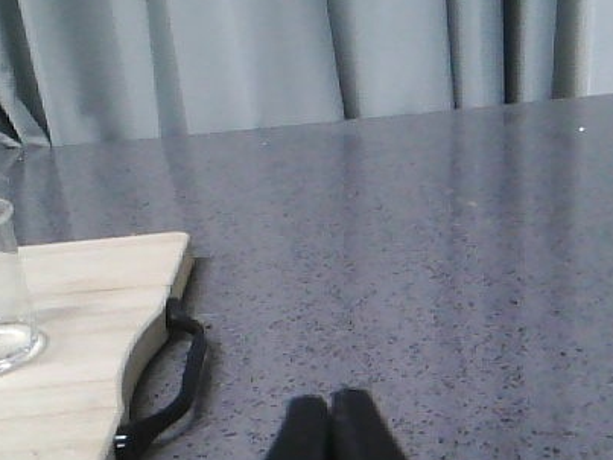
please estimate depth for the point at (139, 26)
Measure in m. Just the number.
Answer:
0.745
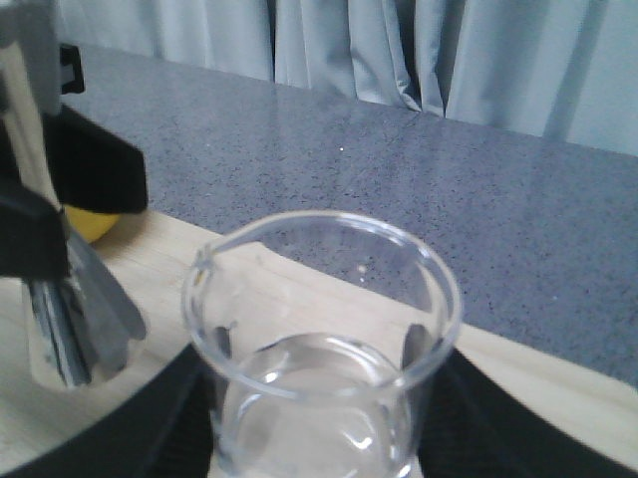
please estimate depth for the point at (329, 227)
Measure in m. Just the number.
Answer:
0.116
